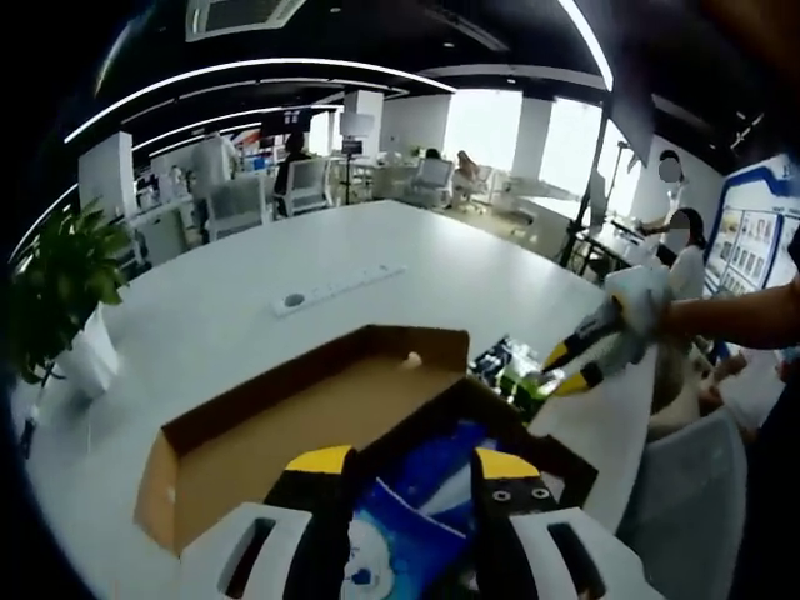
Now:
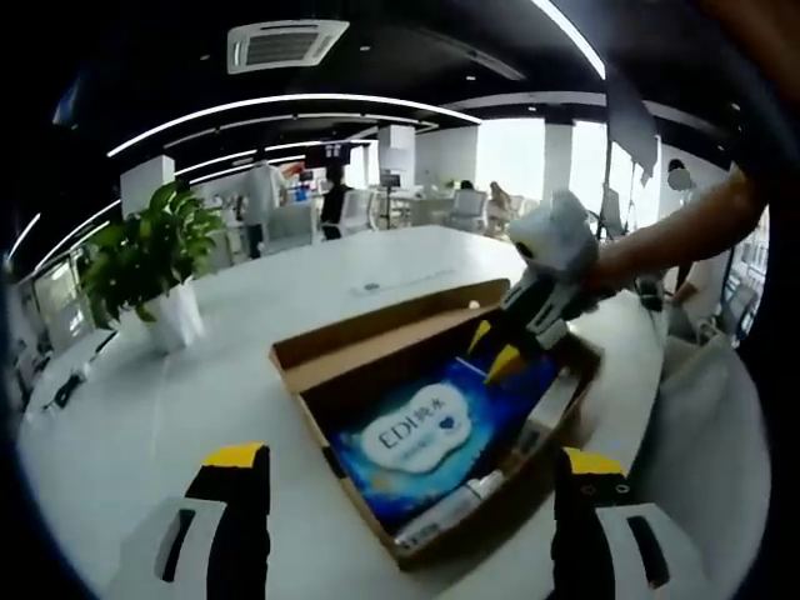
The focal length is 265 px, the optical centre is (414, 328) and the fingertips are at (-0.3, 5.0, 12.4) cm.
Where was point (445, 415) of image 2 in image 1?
[359, 566]
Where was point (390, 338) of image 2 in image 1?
[304, 412]
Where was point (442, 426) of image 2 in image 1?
[356, 581]
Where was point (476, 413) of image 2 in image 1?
[401, 558]
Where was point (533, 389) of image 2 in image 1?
[476, 517]
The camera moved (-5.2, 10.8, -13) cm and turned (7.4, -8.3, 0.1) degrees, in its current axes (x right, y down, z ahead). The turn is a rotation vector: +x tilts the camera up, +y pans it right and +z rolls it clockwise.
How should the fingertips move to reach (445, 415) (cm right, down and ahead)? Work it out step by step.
Same point in image 1: (359, 566)
Lens distortion: too large to triangulate
Estimated depth ≈ 24.6 cm
Right of the camera ≈ 3.1 cm
Down from the camera ≈ 8.4 cm
Offset = (right, down, depth) - fingertips = (3.1, 8.4, 24.6) - (-0.3, 5.0, 12.4) = (3.4, 3.4, 12.2) cm
If I closed now, would that point be between the fingertips? no
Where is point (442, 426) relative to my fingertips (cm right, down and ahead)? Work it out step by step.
Same point in image 1: (356, 581)
Lens distortion: too large to triangulate
Estimated depth ≈ 23.6 cm
Right of the camera ≈ 2.7 cm
Down from the camera ≈ 9.2 cm
Offset = (right, down, depth) - fingertips = (2.7, 9.2, 23.6) - (-0.3, 5.0, 12.4) = (3.0, 4.2, 11.2) cm
If I closed now, would that point be between the fingertips? no
